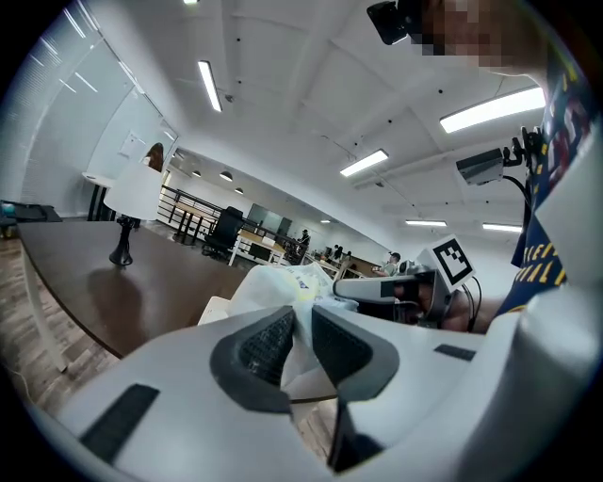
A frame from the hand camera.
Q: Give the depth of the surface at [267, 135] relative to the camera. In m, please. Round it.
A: ~3.3 meters.
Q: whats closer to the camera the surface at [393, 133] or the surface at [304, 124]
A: The surface at [393, 133].
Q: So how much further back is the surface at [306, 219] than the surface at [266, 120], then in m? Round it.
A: ~2.5 meters.
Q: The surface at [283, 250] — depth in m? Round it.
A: ~2.9 meters.
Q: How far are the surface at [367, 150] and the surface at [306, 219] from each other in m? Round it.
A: ~3.2 meters.
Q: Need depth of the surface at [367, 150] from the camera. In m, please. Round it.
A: ~2.7 meters.
